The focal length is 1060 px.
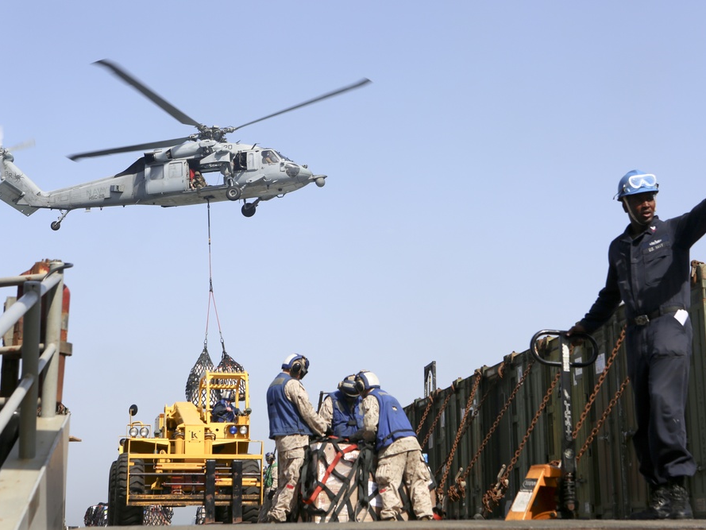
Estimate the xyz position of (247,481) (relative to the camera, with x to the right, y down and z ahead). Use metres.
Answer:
(-1.60, 3.27, 16.07)

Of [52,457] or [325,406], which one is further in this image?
[325,406]

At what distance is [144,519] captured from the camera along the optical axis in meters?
18.1

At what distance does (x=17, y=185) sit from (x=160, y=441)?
78.3 ft

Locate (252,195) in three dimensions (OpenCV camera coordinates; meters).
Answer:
(-2.88, -2.01, 30.62)

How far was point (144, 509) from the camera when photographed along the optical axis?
17.8 meters

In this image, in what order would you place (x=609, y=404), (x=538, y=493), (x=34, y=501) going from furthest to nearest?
(x=609, y=404) → (x=538, y=493) → (x=34, y=501)

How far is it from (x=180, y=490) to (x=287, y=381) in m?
7.92

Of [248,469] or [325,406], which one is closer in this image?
[325,406]

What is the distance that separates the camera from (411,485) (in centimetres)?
899

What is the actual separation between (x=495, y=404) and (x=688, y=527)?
7334mm

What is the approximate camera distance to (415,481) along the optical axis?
8.97 m

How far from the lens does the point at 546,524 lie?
13.1 feet

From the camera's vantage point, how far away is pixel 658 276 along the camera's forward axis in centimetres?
499

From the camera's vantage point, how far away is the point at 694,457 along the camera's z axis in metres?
6.59

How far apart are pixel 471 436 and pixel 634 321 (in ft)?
23.1

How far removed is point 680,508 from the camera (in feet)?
15.3

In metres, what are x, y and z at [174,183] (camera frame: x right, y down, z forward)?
(-5.24, -2.38, 31.16)

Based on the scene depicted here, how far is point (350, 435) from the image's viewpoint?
9578 millimetres

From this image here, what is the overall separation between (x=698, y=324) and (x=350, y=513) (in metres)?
3.29

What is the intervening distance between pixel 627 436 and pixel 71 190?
1184 inches

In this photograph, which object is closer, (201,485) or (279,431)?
(279,431)

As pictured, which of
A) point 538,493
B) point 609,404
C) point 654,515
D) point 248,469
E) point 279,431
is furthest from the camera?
point 248,469
